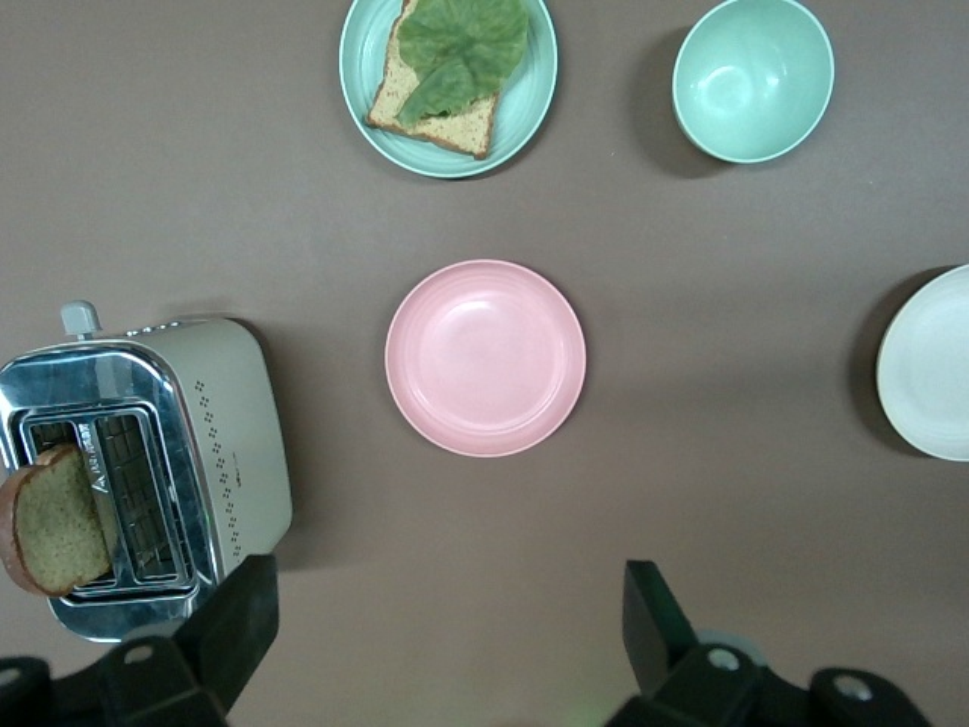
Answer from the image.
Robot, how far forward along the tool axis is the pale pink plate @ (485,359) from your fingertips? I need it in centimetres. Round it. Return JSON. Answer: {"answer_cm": 44}
